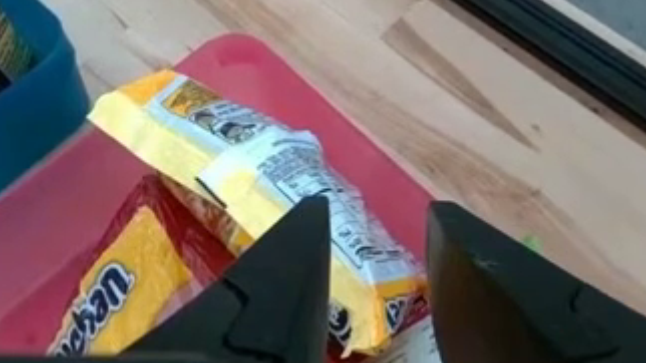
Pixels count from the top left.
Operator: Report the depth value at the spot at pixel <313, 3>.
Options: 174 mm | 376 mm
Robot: 376 mm
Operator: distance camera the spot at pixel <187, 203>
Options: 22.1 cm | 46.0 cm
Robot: 22.1 cm
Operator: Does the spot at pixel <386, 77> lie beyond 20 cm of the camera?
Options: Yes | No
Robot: Yes
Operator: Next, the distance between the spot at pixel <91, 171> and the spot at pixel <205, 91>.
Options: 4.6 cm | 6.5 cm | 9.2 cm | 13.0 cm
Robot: 9.2 cm
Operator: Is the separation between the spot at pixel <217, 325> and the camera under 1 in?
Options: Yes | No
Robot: No
